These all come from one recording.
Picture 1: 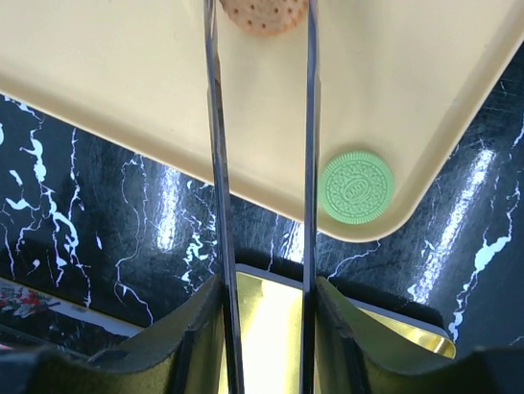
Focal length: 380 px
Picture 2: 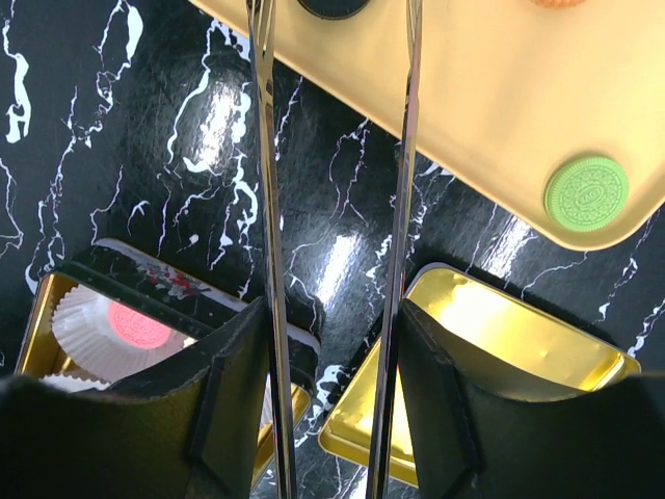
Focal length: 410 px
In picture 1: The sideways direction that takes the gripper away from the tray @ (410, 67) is left.
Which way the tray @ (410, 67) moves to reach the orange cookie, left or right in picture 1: left.
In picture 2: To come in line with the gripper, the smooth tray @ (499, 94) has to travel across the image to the left.
